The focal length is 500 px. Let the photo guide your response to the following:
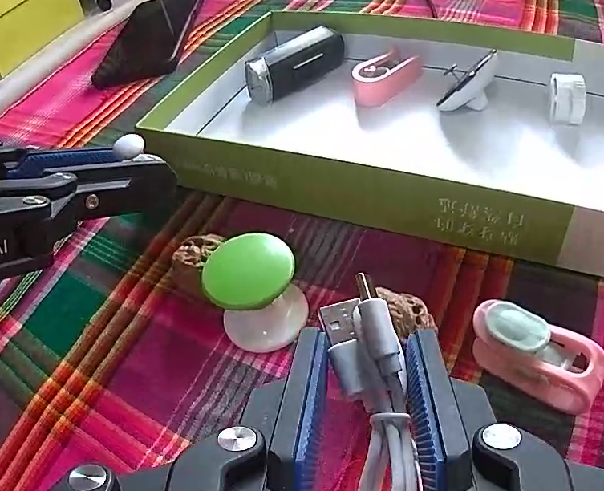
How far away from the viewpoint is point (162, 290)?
0.21 metres

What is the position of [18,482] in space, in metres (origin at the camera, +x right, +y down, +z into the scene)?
(-0.115, 0.094, 0.156)

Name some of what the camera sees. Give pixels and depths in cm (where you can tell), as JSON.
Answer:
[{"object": "green-topped mushroom knob", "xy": [249, 280], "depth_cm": 16.7}, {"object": "short grey USB cable", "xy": [376, 396]}, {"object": "pink-and-mint clip", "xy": [541, 356], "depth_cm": 14.0}]

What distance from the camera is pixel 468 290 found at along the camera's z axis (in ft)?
0.60

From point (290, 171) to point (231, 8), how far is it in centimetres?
30.1

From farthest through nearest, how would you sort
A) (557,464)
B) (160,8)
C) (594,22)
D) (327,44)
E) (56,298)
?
(160,8), (594,22), (327,44), (56,298), (557,464)

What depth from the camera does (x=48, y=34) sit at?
1.576 feet

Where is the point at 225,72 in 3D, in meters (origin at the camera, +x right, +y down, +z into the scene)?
(-0.049, -0.105, 0.288)

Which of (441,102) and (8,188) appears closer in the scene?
(8,188)

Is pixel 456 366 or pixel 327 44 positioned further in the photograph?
pixel 327 44

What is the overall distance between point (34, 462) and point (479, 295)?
188 mm

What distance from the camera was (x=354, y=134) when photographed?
257 millimetres

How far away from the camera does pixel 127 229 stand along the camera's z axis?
242 millimetres

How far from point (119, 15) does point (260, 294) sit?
1.563ft

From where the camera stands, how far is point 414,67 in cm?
27.7

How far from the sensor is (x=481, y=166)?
0.735ft

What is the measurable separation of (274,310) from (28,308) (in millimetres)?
131

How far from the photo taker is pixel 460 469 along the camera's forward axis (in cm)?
7.2
